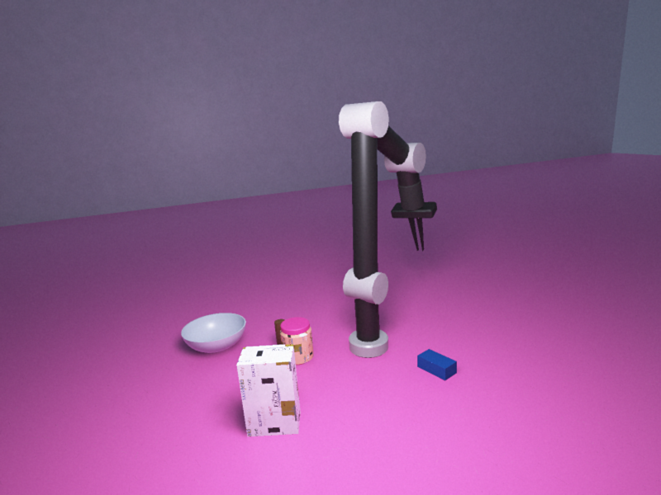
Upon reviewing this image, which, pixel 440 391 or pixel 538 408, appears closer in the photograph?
pixel 538 408

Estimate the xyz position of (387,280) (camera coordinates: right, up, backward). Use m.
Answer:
(0.141, -0.083, -1.071)

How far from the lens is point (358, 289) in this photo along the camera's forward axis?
104.2 centimetres

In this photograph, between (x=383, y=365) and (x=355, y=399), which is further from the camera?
(x=383, y=365)

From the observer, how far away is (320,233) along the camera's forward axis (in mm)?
2295

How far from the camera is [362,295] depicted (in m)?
1.04

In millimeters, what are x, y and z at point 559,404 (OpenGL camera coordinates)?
(460, -316, -862)

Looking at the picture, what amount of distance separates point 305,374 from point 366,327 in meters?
0.19

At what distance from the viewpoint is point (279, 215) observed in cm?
282.1

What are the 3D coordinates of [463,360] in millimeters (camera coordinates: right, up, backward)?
(323, -273, -1040)

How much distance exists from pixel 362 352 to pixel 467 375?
253mm

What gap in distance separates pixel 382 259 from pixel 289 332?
2.782 ft

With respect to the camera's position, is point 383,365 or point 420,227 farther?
point 420,227

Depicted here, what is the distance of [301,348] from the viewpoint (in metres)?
1.05

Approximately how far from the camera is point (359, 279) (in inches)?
41.10

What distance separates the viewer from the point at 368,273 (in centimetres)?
103.6

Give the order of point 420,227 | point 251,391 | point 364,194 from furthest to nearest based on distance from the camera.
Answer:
1. point 420,227
2. point 364,194
3. point 251,391

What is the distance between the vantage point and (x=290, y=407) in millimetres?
816

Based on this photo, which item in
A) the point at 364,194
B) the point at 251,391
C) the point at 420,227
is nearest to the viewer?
the point at 251,391

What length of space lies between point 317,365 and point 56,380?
65.7 cm

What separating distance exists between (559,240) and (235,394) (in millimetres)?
1579

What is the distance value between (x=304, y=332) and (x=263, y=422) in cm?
26.9

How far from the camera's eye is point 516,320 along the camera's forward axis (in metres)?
1.21
